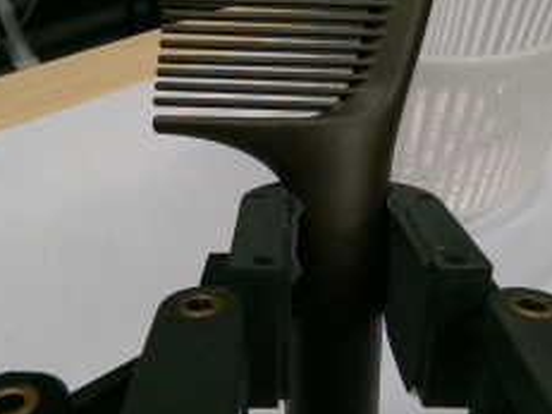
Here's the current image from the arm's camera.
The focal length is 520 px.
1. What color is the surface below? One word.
White
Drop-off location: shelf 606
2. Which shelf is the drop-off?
Shelf 606
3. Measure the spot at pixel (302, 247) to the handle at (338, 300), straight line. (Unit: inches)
0.5 in
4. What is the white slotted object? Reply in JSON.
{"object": "basket"}
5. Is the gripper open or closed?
Closed on an object
